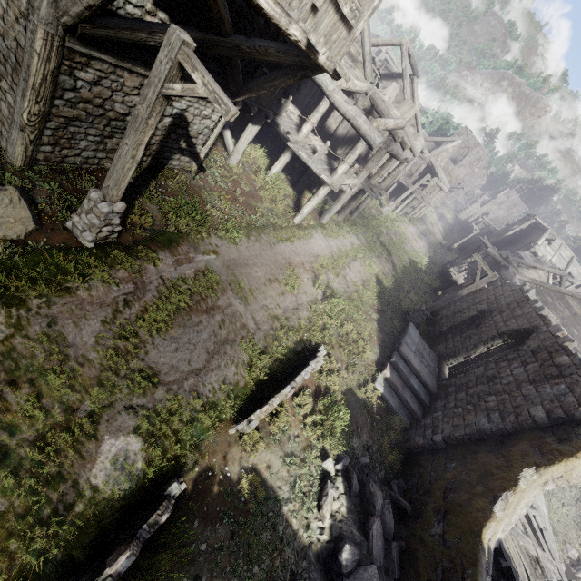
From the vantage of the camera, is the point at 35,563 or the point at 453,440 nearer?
the point at 35,563

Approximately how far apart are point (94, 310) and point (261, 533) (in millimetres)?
5722

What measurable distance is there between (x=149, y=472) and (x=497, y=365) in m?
12.1

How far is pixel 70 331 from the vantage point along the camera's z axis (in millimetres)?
5523

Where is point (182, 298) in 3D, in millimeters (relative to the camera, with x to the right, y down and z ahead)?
(-2732, 194, 7316)

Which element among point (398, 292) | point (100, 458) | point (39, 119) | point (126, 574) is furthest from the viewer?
point (398, 292)

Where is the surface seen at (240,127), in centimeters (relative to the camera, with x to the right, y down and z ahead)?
(-264, -853, 1521)

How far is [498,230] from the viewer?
4888 cm

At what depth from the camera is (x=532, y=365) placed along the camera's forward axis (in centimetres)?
991

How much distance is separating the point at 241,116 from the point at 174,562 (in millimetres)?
17393

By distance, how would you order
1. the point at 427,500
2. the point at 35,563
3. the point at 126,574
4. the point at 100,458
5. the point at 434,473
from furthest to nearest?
1. the point at 434,473
2. the point at 427,500
3. the point at 100,458
4. the point at 126,574
5. the point at 35,563

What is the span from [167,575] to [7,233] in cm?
697

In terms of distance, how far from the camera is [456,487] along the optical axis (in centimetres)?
775

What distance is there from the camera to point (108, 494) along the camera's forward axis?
4742 mm

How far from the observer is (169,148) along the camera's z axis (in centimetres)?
919

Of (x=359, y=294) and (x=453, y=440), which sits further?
(x=359, y=294)

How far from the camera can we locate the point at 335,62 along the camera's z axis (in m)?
7.16

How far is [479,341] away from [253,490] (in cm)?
1211

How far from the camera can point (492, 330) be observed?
13.6 metres

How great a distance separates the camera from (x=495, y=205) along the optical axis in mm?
64875

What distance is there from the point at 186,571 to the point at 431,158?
3556cm

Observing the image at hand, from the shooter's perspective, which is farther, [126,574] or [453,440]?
[453,440]

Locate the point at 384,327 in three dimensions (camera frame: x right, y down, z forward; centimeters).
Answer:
(453, 177, 1402)
